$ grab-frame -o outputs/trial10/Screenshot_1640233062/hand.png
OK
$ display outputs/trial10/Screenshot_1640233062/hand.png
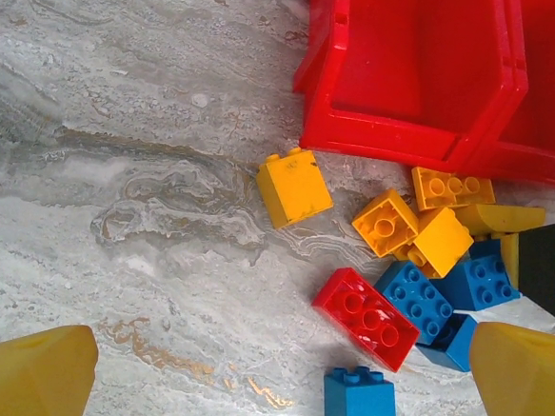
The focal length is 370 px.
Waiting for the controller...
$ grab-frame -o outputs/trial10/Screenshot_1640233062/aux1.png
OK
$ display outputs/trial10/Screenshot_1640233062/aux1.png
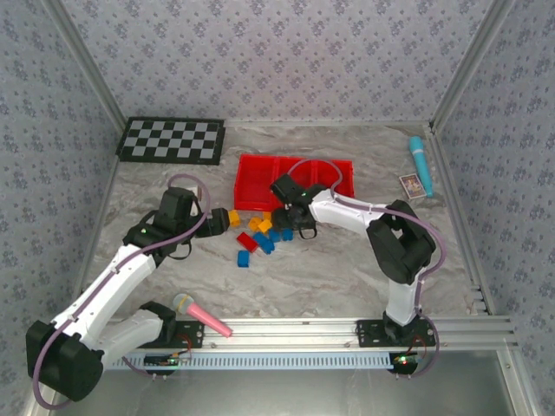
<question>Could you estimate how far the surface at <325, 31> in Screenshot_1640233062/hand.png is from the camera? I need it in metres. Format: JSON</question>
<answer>{"result_m": 0.213}</answer>
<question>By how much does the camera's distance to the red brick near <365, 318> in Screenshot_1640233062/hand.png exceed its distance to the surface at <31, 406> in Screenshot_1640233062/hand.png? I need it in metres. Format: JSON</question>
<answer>{"result_m": 0.170}</answer>
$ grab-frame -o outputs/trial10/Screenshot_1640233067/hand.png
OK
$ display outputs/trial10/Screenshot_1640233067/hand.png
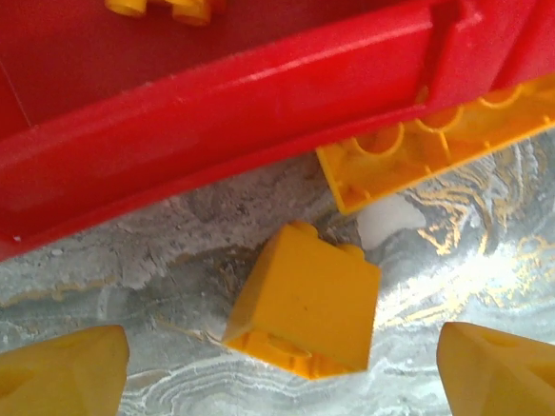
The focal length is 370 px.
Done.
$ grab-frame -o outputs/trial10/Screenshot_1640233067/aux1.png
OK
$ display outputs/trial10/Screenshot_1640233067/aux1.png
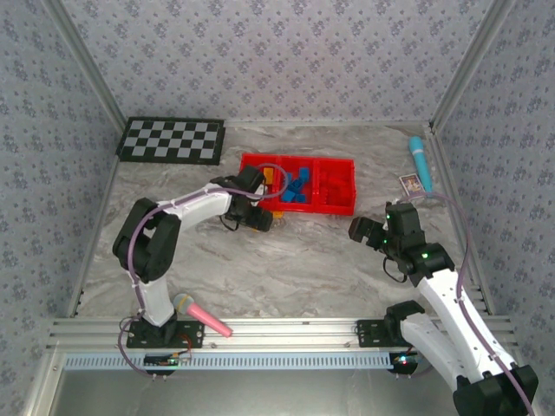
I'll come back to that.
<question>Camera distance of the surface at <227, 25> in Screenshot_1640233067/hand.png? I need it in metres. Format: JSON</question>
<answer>{"result_m": 0.100}</answer>
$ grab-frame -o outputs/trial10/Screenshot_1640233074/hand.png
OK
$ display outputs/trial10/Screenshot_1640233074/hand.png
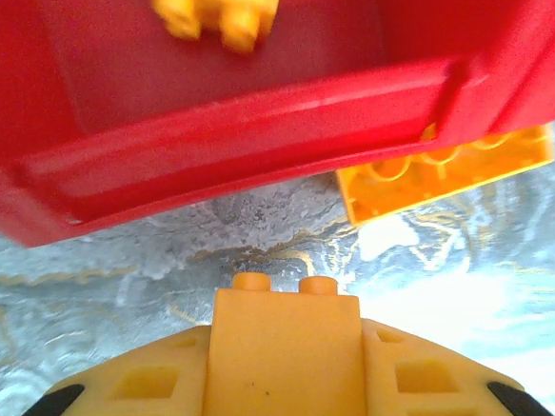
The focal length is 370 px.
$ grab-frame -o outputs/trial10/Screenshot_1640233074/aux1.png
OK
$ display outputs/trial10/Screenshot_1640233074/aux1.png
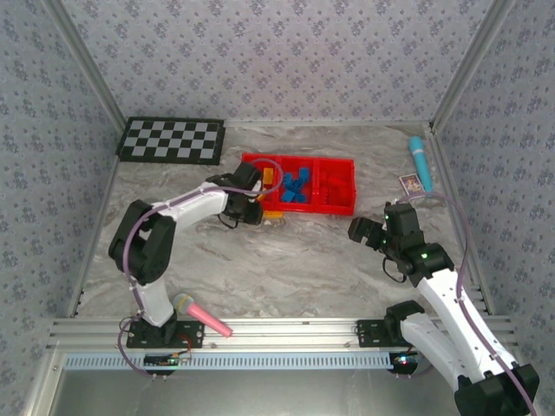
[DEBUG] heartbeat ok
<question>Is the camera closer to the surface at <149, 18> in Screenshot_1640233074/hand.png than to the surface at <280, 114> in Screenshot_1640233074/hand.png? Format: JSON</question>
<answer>{"result": false}</answer>
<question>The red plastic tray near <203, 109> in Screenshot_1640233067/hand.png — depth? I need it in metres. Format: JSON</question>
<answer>{"result_m": 0.064}</answer>
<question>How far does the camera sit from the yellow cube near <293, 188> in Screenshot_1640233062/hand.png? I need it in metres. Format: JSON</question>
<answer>{"result_m": 0.226}</answer>
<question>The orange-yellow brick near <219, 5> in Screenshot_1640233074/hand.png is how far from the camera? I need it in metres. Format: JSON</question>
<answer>{"result_m": 0.086}</answer>
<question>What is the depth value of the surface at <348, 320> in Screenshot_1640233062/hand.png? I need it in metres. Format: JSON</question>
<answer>{"result_m": 0.236}</answer>
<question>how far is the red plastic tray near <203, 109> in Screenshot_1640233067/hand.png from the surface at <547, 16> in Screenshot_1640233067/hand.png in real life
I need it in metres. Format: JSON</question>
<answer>{"result_m": 0.059}</answer>
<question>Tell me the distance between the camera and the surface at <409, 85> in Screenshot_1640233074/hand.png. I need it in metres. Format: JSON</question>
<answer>{"result_m": 0.078}</answer>
